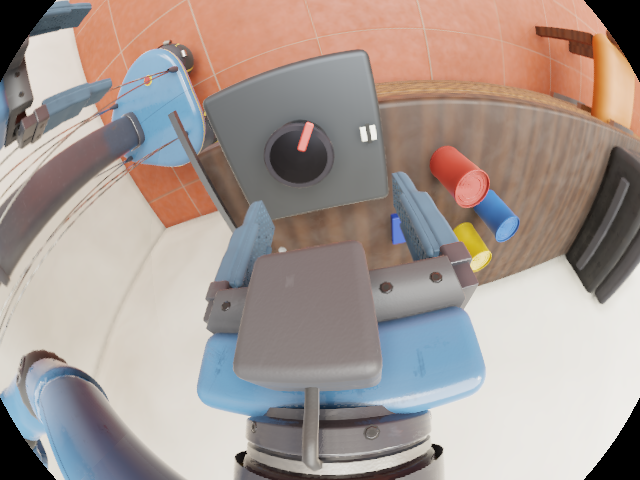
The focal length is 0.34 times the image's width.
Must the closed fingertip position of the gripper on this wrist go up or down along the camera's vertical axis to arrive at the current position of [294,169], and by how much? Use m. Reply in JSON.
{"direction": "up", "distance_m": 0.045}

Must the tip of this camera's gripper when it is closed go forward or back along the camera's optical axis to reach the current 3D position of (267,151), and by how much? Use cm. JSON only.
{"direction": "forward", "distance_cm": 4.7}

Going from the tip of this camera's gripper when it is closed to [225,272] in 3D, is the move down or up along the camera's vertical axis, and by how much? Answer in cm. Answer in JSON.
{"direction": "down", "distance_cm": 4.6}

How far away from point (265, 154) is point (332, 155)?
6.9cm

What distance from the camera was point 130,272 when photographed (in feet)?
3.202

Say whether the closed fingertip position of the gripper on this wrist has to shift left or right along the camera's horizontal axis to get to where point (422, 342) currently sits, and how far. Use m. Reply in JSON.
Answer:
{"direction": "right", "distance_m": 0.022}

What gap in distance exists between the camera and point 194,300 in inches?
29.85

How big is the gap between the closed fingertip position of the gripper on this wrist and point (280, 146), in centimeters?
8.9

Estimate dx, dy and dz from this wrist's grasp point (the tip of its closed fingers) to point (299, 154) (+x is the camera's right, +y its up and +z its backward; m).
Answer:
(-0.027, 0.057, -0.046)

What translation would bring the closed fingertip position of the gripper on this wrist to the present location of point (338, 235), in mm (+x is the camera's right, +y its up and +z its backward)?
(26, -21, -218)

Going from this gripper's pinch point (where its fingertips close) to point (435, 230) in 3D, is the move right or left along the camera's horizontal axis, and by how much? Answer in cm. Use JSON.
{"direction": "right", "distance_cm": 4.8}

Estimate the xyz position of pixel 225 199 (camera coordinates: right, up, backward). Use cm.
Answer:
(-15.2, 6.5, -31.9)

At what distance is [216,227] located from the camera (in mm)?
1125

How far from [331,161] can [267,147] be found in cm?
6.7

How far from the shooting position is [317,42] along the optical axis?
65.0 centimetres

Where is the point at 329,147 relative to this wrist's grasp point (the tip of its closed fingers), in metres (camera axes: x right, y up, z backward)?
(0.003, 0.064, -0.045)

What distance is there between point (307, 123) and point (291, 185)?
0.074m

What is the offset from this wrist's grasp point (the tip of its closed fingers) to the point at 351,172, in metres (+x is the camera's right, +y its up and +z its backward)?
(0.033, 0.057, -0.104)

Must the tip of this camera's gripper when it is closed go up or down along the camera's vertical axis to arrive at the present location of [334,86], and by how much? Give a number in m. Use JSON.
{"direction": "up", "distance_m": 0.134}

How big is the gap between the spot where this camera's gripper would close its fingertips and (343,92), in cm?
13.5
